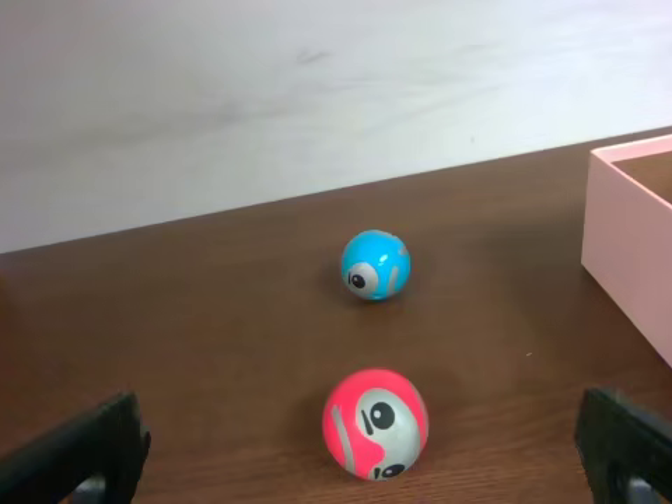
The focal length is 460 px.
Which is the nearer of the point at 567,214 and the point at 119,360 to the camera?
the point at 119,360

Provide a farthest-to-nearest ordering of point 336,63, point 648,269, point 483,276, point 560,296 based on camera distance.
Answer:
point 336,63 → point 483,276 → point 560,296 → point 648,269

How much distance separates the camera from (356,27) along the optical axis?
0.530 metres

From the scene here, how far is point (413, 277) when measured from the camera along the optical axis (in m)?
0.413

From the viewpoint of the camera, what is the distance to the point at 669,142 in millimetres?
316

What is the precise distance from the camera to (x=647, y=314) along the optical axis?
0.288 meters

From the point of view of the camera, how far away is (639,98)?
0.559 meters

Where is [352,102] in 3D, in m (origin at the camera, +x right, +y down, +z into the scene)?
(0.021, -0.188, 0.572)

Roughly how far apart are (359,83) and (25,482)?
1.821 ft

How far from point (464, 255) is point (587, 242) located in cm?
10.8

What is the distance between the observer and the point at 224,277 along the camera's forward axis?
48.8 centimetres

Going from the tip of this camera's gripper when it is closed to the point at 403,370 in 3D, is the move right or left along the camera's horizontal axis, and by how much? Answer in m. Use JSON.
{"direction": "right", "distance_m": 0.043}

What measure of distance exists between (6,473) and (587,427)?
0.325 feet

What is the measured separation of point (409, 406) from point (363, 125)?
1.408ft

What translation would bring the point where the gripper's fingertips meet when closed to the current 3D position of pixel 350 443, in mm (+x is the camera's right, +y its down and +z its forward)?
(2, 63, 135)

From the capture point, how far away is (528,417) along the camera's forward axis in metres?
0.265

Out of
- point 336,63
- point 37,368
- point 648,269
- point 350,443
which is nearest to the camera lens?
point 350,443

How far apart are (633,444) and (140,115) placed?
0.626 meters

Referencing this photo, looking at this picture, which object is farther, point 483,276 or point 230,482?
point 483,276

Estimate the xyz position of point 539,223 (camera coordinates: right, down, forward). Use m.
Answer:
(0.205, -0.029, 0.443)

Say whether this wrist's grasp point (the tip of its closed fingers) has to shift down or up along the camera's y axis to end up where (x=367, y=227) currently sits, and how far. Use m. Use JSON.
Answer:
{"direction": "up", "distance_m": 0.062}

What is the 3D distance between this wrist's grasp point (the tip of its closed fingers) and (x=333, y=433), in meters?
0.156

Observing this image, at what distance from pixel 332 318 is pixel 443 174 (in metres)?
0.297

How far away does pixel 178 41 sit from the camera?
542 millimetres

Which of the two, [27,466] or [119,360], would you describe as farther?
[119,360]

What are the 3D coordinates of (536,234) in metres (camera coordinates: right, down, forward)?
(0.195, -0.017, 0.428)

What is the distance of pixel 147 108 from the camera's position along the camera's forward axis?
58.2 cm
